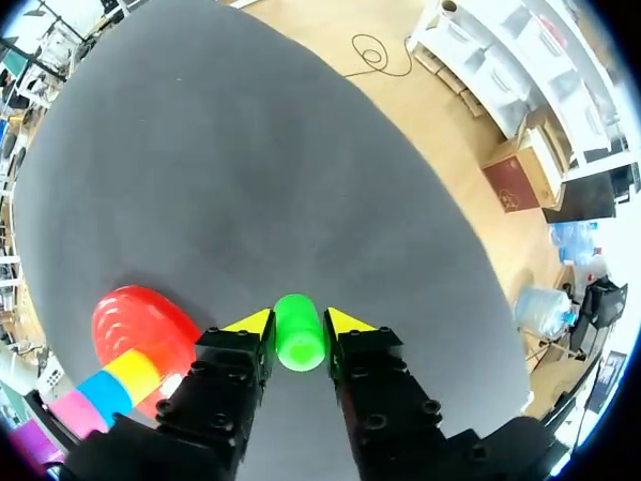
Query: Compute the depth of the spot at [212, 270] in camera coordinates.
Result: 0.173 m
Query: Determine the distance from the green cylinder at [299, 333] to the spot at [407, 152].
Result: 0.165 m
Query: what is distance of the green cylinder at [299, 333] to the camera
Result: 0.098 m
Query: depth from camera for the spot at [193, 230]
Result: 0.171 m
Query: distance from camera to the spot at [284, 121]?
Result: 0.170 m
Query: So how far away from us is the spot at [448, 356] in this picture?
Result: 0.188 m
